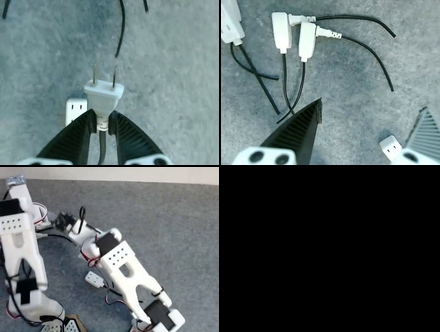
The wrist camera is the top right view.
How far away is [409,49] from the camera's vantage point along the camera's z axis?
211 millimetres

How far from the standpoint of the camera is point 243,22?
0.715 feet

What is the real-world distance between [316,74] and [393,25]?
0.123m

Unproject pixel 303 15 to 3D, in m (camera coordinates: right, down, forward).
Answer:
(-0.036, -0.090, 0.209)

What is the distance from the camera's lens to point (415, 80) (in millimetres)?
220

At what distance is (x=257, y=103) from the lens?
0.806ft

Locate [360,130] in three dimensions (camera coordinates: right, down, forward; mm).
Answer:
(47, 75, 243)

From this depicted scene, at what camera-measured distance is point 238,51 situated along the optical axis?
0.229 m

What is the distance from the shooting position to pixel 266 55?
0.226 metres

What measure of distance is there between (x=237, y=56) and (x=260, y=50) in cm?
3.8

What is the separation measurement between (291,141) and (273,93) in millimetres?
167

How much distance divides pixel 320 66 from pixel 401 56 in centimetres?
11.3

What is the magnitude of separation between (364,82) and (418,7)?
0.118 meters

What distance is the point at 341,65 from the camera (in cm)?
22.1

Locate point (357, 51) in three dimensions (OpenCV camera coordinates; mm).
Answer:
(38, -43, 215)

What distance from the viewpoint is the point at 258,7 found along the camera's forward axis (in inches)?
8.27

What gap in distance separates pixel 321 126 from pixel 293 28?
15.2 centimetres

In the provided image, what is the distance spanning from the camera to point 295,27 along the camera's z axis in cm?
21.7
